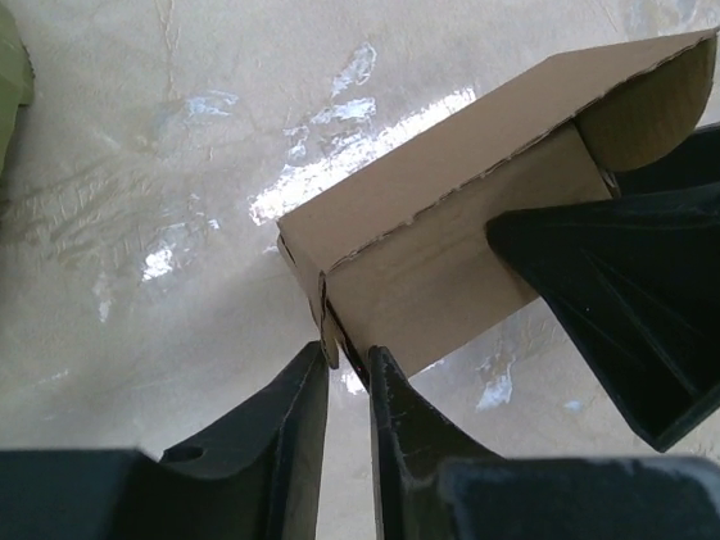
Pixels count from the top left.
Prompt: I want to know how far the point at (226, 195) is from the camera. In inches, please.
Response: Around 9.7 in.

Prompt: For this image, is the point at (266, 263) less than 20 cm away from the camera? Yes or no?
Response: no

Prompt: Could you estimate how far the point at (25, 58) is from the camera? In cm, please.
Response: Estimated at 21.9 cm.

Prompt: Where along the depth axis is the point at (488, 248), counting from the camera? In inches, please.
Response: That's 6.5 in.

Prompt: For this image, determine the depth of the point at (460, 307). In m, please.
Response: Roughly 0.166 m from the viewpoint.

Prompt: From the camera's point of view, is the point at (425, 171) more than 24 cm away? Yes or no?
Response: no

